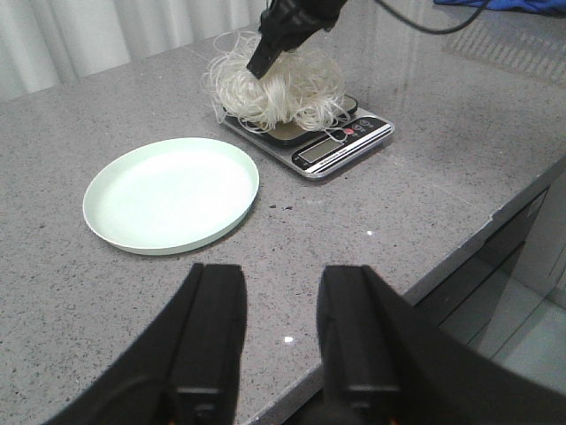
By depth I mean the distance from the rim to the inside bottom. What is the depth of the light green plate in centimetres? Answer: 1.6
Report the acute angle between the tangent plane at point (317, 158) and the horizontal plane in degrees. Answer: 4
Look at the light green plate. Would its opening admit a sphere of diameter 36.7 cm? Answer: No
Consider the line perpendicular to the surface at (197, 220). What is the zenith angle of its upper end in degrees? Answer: 2
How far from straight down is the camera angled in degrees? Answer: 48
